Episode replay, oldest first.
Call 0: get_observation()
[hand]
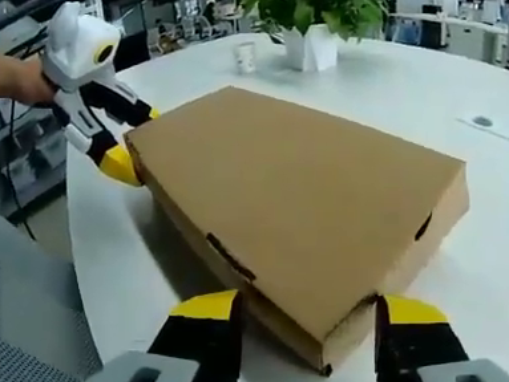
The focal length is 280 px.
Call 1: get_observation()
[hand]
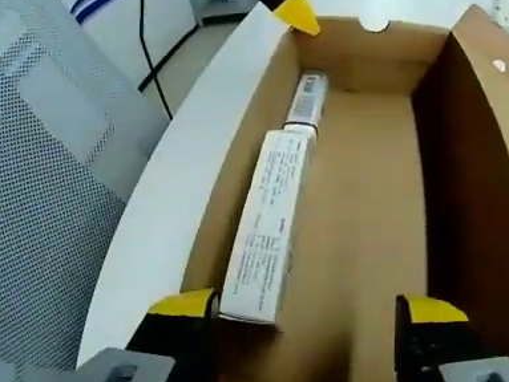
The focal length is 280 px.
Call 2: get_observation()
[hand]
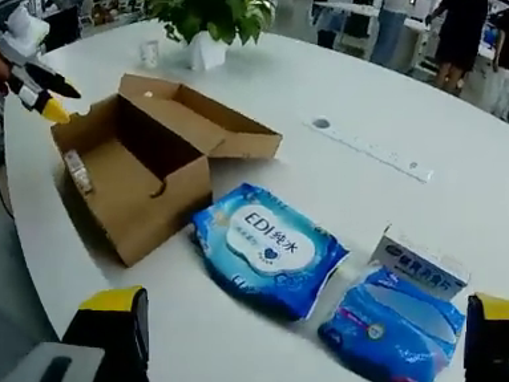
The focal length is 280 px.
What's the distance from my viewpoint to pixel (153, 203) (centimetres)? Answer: Roughly 30.9 centimeters
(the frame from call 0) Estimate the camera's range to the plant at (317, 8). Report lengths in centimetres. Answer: Roughly 53.0 centimeters
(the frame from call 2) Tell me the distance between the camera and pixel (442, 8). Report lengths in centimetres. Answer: Roughly 179.3 centimeters
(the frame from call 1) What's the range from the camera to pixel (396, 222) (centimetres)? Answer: Roughly 19.1 centimeters
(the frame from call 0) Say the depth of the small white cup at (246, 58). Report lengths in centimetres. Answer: Roughly 72.3 centimeters
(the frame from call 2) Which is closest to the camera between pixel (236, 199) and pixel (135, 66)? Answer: Pixel (236, 199)
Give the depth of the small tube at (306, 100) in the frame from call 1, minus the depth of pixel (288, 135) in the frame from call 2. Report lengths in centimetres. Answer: -30.1 centimeters
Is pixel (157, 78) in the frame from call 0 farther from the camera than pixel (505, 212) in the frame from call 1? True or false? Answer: True
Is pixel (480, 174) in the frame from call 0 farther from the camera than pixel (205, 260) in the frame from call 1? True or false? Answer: True
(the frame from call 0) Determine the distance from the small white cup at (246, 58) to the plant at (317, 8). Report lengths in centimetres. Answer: Roughly 25.5 centimeters
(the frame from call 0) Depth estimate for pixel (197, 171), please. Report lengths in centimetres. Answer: Roughly 19.1 centimeters
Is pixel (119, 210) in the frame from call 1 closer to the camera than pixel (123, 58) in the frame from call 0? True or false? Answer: True
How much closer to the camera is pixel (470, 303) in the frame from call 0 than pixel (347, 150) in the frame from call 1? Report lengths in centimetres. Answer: 7.7 centimeters
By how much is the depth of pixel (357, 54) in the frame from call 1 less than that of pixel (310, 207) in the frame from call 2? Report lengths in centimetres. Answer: 17.1 centimeters
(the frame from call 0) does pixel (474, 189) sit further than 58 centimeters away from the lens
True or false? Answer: False
